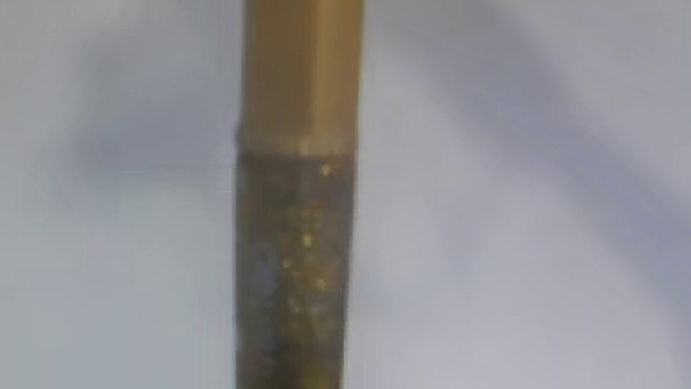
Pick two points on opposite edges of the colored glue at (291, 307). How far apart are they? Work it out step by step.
Physical span ~ 1.3 cm
Endpoints: (237, 305), (347, 310)
Span in pixels = sqrt((347 - 237)**2 + (310 - 305)**2) = 110 px
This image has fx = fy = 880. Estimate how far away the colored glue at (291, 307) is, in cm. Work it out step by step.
Distance = focal length * physical span / span in pixels = 880 * 1.3 / 110 = 10.4 cm
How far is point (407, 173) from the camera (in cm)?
41.2
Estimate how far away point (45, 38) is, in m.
0.351
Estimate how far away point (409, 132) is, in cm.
41.9
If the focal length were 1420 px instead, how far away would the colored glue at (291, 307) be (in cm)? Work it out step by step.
Distance = focal length * physical span / span in pixels = 1420 * 1.3 / 110 = 16.8 cm
